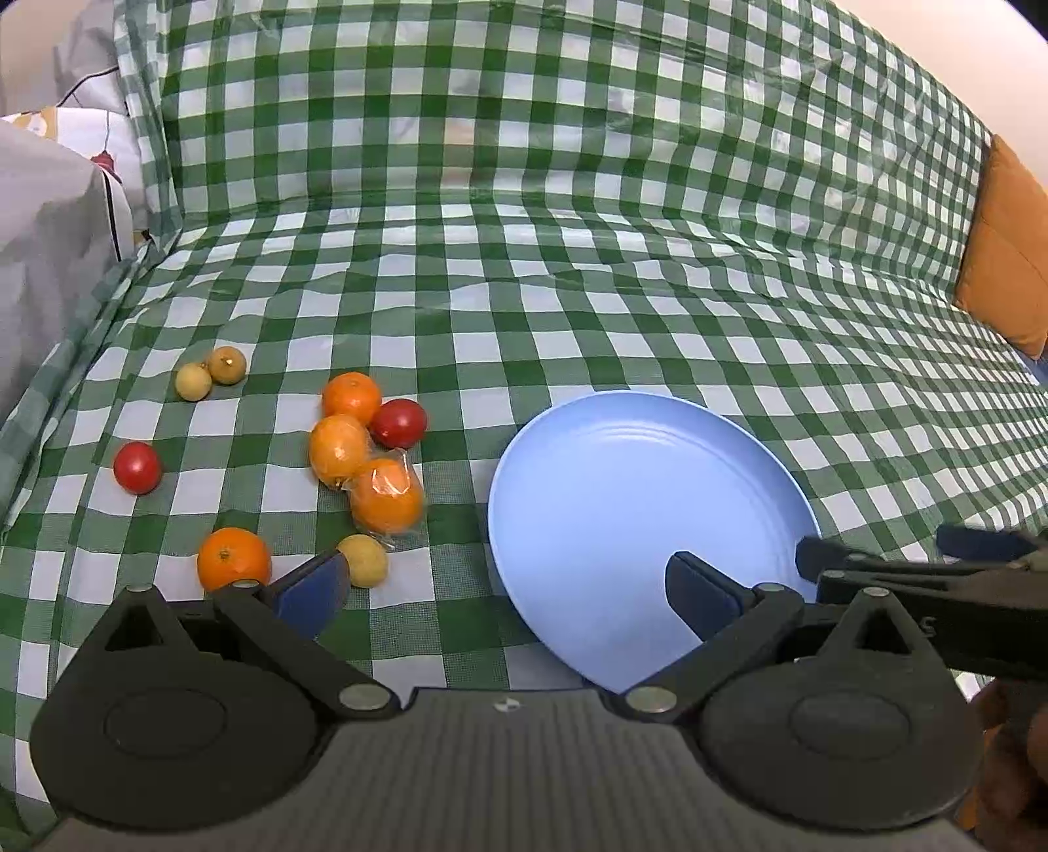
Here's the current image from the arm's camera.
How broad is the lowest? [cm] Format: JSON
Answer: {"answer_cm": 3.8}
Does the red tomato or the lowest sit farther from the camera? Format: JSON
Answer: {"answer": "red tomato"}
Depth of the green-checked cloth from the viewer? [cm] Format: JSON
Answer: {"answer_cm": 44.0}
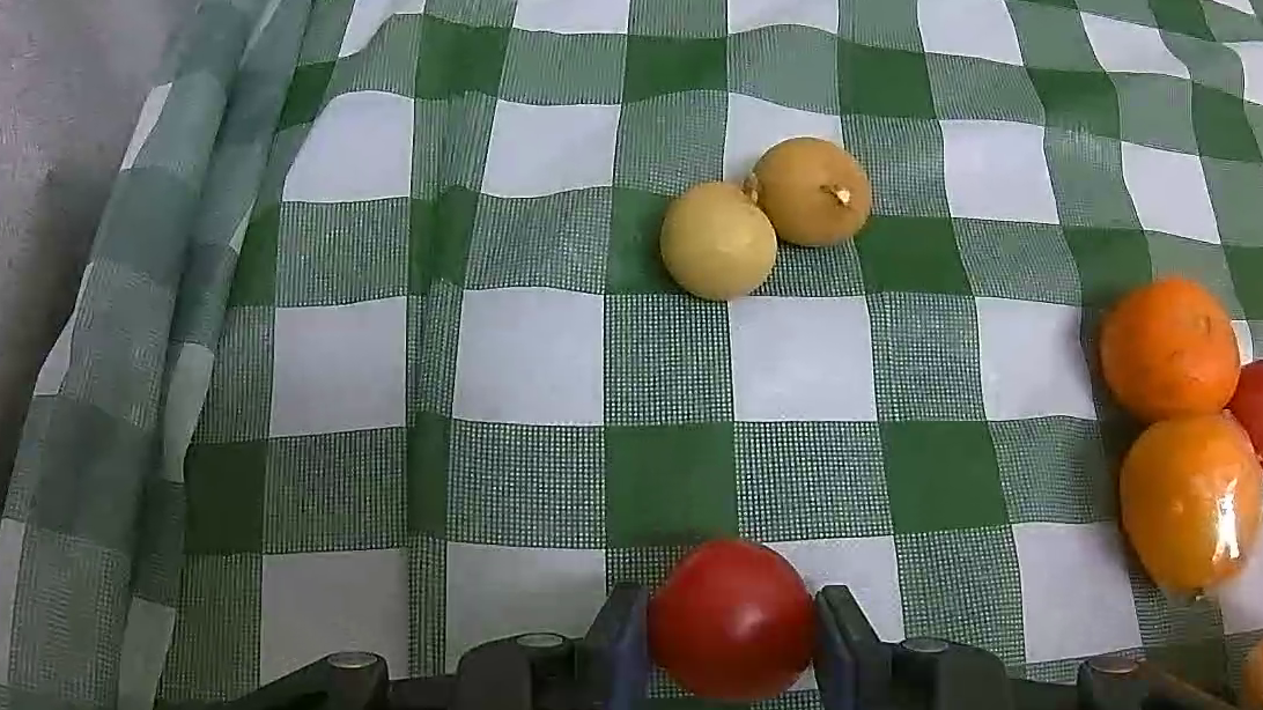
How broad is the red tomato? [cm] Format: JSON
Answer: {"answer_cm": 2.8}
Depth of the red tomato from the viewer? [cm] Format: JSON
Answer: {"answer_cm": 13.9}
